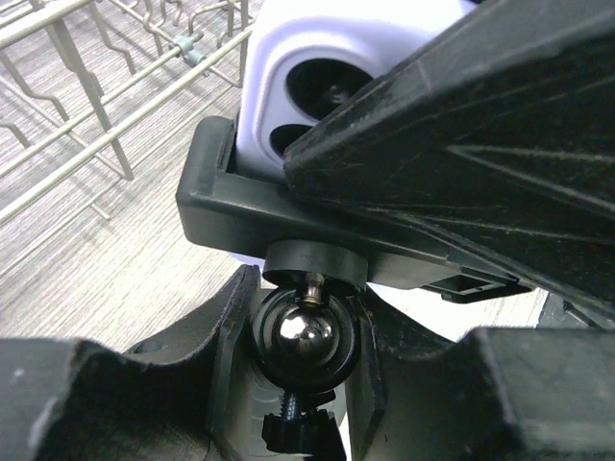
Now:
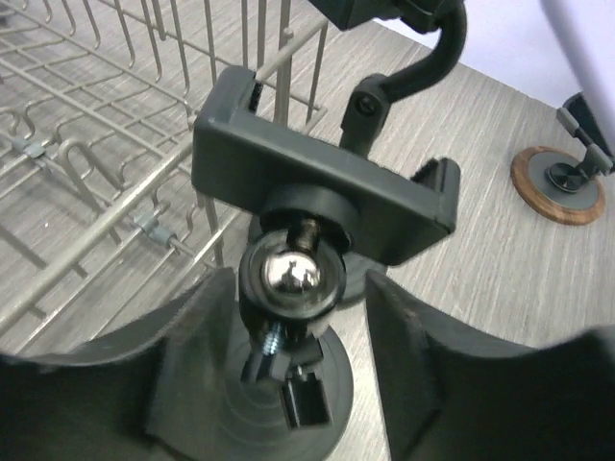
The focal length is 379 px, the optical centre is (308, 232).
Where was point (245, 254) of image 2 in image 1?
moved
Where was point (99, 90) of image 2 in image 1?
out of view
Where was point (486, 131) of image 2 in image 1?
hidden
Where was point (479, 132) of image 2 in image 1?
hidden
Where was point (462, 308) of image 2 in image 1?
hidden
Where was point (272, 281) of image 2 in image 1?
moved
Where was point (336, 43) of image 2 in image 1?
out of view
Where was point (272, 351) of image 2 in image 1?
moved
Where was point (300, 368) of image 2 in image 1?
moved
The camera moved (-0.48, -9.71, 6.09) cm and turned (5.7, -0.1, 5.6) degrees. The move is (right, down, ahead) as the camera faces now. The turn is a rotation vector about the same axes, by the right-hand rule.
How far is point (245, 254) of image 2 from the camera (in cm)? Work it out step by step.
Match in image 1: it moved, so can't triangulate
Depth ≈ 9.6 cm
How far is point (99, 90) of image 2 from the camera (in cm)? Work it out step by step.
Match in image 1: out of view, so can't triangulate
Depth ≈ 34.3 cm
